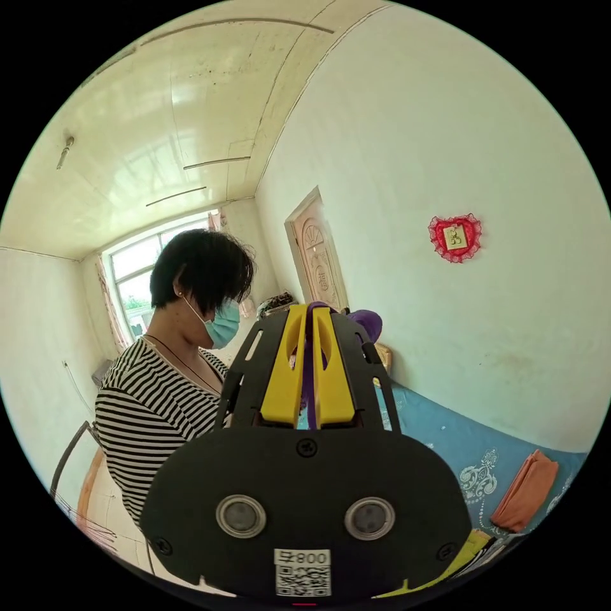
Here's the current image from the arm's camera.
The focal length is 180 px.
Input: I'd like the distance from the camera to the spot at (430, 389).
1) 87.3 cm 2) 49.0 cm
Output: 1
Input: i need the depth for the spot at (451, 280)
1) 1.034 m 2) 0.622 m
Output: 2
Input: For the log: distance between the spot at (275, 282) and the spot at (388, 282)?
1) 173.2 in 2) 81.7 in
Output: 2
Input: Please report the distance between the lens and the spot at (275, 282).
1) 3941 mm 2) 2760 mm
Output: 2
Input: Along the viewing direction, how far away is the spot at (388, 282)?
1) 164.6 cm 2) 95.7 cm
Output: 2
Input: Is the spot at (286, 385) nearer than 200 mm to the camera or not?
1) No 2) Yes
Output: 2
